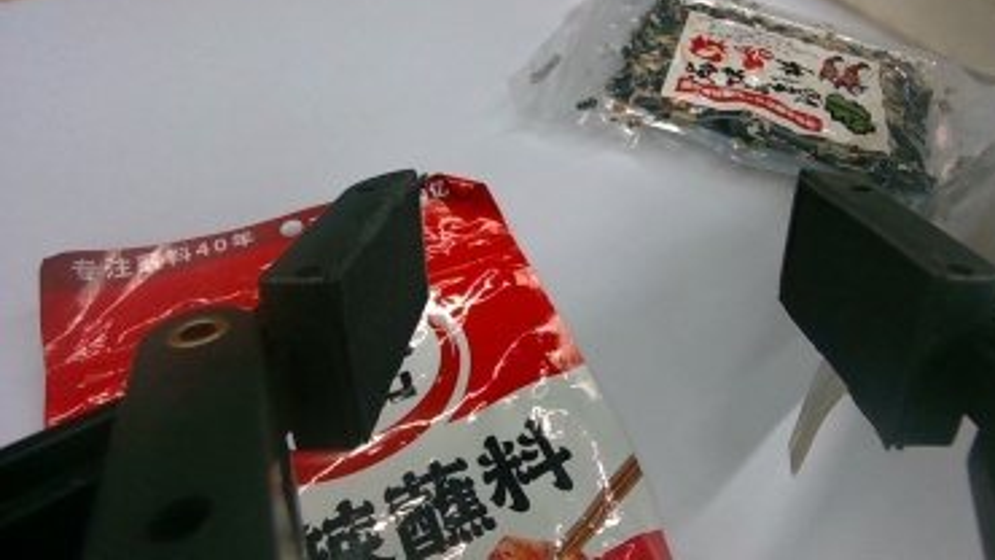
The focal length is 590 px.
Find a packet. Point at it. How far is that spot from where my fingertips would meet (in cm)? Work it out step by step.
Where the fingertips would meet: pixel (595, 211), depth ≈ 10.8 cm
Packet: pixel (670, 57), depth ≈ 32.8 cm
Forward = object depth - fingertip depth = 32.8 - 10.8 = 22.0 cm
Right of the fingertips ≈ 5.2 cm
Down from the fingertips ≈ -9.6 cm
Total distance = √(forward² + right² + down²) = √(22.0² + 5.2² + (-9.6)²) = 24.6 cm
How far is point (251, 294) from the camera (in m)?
0.201
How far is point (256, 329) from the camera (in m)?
0.073
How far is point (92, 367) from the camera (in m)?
0.179
